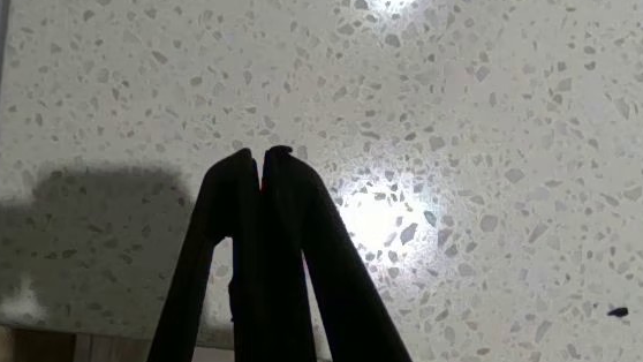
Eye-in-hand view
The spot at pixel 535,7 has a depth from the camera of 26.8 centimeters.
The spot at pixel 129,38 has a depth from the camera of 25.4 centimeters.
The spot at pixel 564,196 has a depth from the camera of 26.4 centimeters.
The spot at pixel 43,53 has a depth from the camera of 25.0 centimeters.
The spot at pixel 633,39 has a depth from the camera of 27.0 centimeters.
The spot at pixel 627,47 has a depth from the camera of 26.9 centimeters.
